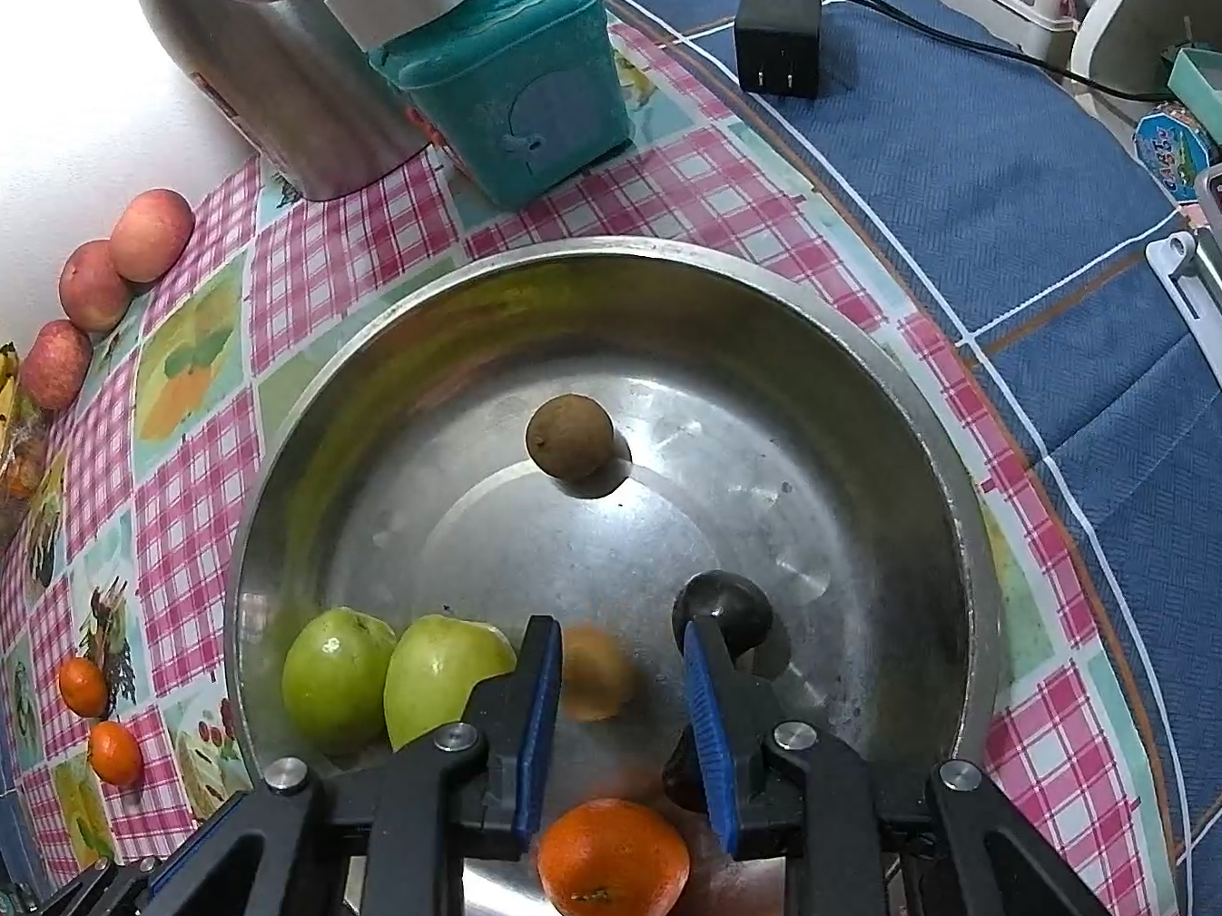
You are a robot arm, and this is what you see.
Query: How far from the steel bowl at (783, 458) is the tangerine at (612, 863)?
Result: 11.9 cm
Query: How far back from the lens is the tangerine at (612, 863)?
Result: 11.3 cm
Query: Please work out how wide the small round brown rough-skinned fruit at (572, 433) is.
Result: 2.5 cm
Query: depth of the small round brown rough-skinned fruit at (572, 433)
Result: 15.3 cm
